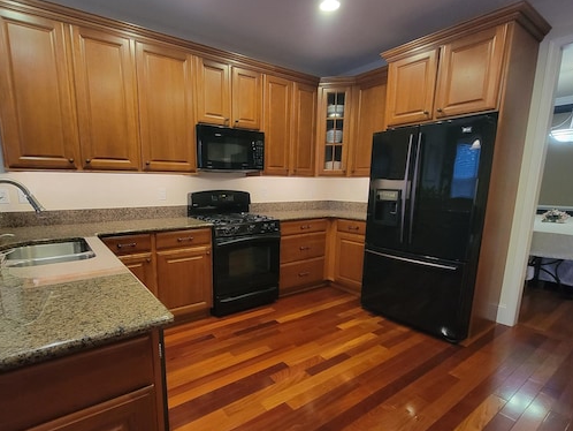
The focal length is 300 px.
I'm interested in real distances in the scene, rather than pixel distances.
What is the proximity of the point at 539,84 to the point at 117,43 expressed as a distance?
3.26 metres

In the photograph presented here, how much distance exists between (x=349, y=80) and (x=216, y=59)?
61.0 inches

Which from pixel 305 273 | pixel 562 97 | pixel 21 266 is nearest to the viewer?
pixel 21 266

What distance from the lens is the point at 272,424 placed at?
1.53 meters

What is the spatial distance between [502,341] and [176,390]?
2509 millimetres

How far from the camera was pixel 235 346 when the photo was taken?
2.22 metres

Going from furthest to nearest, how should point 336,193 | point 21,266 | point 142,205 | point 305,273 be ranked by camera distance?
point 336,193 → point 305,273 → point 142,205 → point 21,266

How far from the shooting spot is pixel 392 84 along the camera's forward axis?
2.82 m

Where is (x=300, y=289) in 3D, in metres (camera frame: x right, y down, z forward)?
(0.14, 0.86, 3.42)

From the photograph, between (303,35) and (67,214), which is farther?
(303,35)

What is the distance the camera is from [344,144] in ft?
12.0

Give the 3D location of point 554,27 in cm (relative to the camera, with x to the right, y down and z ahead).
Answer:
(197, -139, 251)

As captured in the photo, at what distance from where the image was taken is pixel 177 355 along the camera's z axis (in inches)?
81.2

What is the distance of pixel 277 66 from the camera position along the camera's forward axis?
3.26 m

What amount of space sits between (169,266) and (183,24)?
6.99ft

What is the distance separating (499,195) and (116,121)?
3.07 metres

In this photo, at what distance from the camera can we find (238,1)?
2.33 m

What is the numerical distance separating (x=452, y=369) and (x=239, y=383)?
1.45m

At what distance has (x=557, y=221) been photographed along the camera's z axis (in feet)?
13.5

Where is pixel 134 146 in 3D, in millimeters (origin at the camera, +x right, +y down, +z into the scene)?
(-1277, -564, 2394)

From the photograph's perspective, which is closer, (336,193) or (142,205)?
(142,205)

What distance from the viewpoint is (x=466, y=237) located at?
7.58 feet

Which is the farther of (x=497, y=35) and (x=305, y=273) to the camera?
(x=305, y=273)
